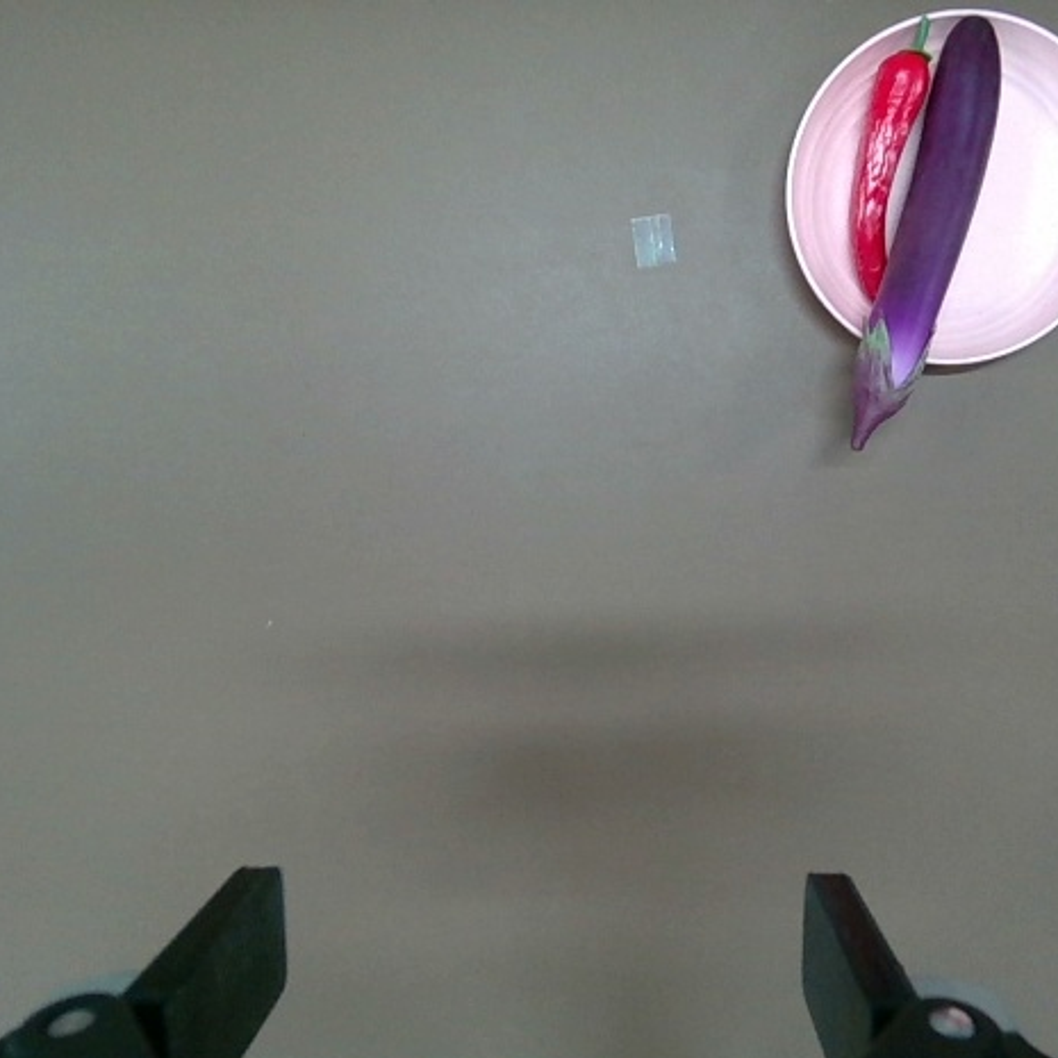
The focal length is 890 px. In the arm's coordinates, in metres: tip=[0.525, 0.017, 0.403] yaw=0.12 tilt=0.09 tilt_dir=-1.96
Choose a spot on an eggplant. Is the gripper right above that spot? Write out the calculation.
Eggplant: pixel (931, 228)
Where the gripper would land: (615, 546)
Error right in the picture ≈ 0.179 m
Error up in the picture ≈ 0.183 m
Picture right, in the arm's axes = (cos(yaw), sin(yaw)) = (cos(0.12), sin(0.12)) = (0.993, 0.120)
Picture up, in the arm's axes = (-sin(yaw), cos(yaw)) = (-0.120, 0.993)
Move = error right × picture right + error up × picture up = 0.179 × (0.993, 0.120) + 0.183 × (-0.120, 0.993) = (0.156, 0.203) m
New position = tip + move = (0.525, 0.017) + (0.156, 0.203) = (0.681, 0.220) m
Distance to move = √(0.156² + 0.203²) = 0.256 m
Lined up (within 0.02 m)? 0.256 ≥ 0.02, so no
